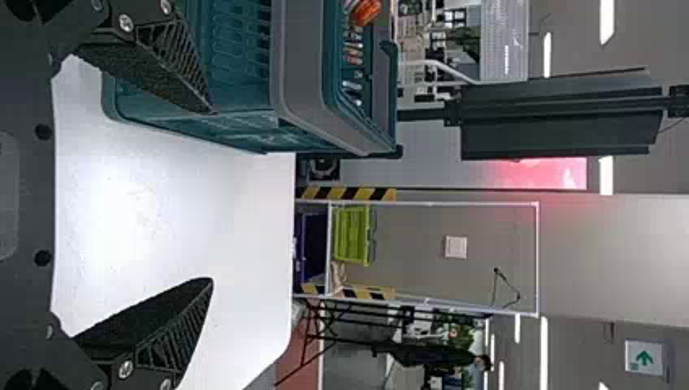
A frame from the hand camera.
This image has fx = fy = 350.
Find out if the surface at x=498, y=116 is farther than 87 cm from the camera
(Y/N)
Y
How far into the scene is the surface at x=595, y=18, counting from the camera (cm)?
That's 415.8 cm.
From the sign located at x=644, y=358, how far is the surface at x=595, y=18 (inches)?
Looks like 146.7 in.
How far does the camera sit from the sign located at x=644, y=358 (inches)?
Roughly 102.6 in from the viewpoint.
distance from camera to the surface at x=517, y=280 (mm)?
2039 mm from the camera.
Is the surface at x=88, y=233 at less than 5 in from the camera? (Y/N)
N
